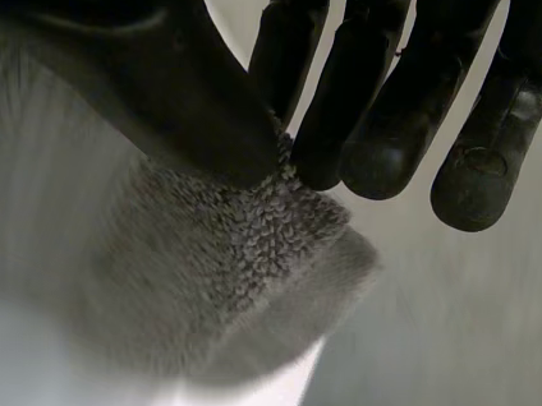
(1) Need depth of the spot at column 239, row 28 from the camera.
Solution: The depth is 0.613 metres.
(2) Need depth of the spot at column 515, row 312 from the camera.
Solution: The depth is 0.636 metres.
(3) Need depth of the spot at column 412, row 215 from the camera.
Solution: The depth is 0.630 metres.
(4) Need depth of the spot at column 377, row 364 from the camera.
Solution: The depth is 0.740 metres.
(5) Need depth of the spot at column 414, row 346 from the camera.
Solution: The depth is 0.706 metres.
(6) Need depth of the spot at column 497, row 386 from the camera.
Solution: The depth is 0.688 metres.
